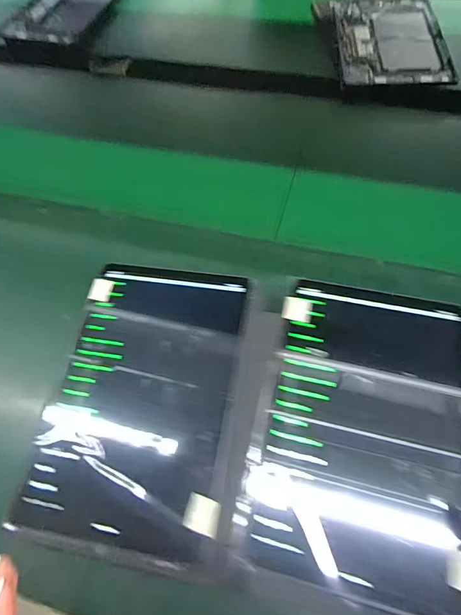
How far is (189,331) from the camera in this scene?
39.7 cm

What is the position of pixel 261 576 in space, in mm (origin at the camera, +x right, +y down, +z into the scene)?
(22, 195, 306)

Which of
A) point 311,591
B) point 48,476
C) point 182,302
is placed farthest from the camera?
point 182,302

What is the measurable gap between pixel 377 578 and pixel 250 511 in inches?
3.82

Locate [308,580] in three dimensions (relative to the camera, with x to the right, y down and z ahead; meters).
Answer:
(0.056, 0.195, 0.301)

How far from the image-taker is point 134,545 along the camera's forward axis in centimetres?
32.3

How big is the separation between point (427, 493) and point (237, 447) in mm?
149

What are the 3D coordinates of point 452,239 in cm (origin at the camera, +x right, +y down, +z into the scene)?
(40.0, -12.4, 73.4)

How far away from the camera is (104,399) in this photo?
1.214ft

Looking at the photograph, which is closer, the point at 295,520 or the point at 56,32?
the point at 295,520

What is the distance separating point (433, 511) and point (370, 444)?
0.06m

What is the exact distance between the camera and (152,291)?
42.0cm

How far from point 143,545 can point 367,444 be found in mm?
194

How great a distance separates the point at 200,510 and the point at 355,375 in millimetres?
171

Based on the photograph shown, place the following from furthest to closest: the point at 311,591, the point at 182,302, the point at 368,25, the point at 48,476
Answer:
the point at 368,25
the point at 182,302
the point at 48,476
the point at 311,591

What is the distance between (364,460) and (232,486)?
108mm

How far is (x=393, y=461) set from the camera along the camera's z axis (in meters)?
0.33

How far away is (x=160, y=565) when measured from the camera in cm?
32.0

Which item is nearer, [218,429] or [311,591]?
[311,591]

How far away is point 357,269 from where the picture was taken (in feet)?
1.49

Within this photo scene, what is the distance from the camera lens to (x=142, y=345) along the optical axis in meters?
0.39

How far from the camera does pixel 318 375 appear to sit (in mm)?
370
